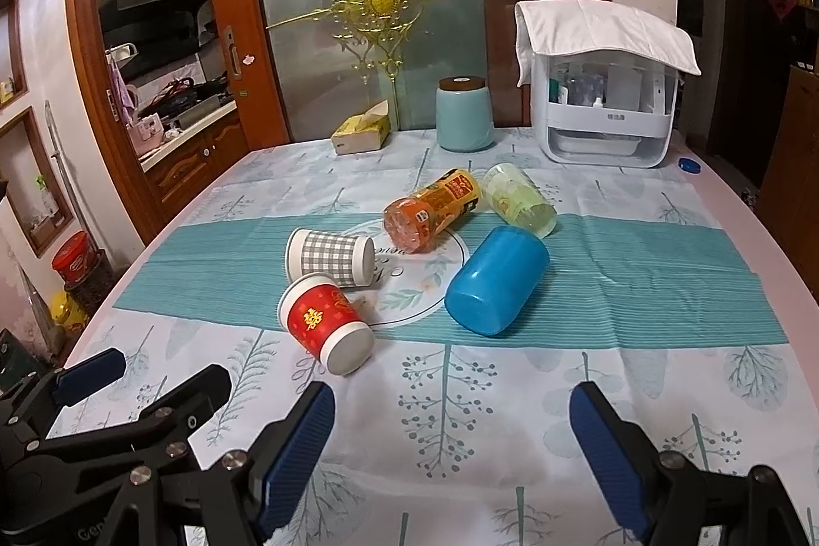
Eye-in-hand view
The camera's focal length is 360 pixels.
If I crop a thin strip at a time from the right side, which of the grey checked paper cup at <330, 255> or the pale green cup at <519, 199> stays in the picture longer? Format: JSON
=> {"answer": "the grey checked paper cup"}
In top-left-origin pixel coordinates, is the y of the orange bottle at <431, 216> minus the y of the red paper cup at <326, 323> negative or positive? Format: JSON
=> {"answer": "negative"}
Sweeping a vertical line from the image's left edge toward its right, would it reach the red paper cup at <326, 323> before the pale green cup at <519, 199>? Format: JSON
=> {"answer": "yes"}
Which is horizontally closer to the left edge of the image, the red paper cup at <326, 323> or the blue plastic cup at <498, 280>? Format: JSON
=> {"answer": "the red paper cup"}
